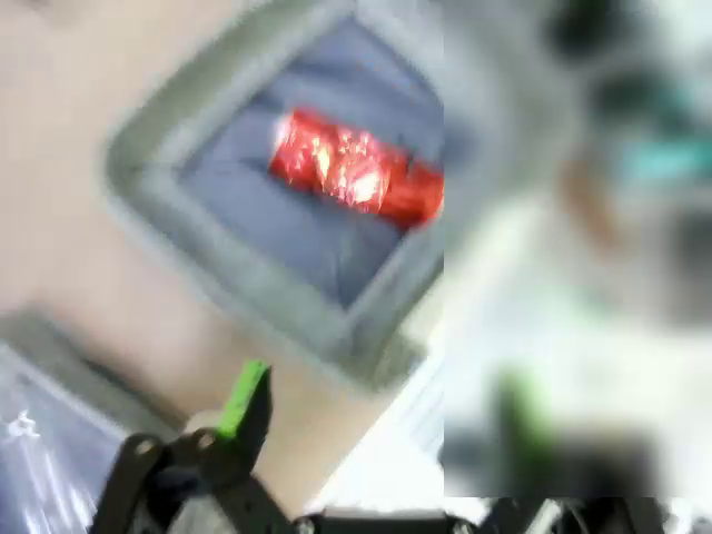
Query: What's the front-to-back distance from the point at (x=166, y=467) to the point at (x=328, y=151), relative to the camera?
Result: Roughly 17.4 cm farther from the camera.
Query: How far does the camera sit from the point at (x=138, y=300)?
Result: Its depth is about 26.5 cm.
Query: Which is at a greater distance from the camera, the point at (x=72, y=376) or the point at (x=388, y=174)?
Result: That would be the point at (x=388, y=174).
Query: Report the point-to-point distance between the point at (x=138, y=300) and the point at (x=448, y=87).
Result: My estimate is 31.7 cm.
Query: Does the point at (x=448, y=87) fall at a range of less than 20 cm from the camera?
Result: No.
